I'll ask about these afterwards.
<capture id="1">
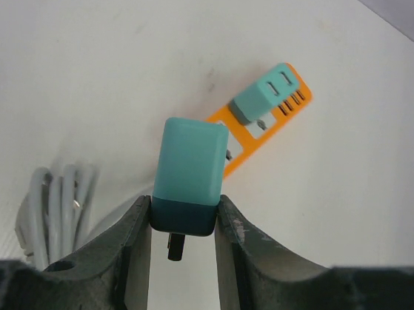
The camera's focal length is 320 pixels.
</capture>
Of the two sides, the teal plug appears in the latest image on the right.
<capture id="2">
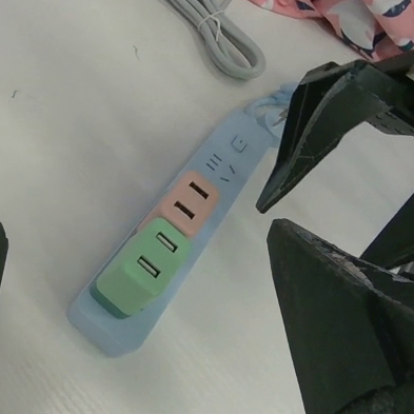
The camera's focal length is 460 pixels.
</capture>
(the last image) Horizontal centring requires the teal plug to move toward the right.
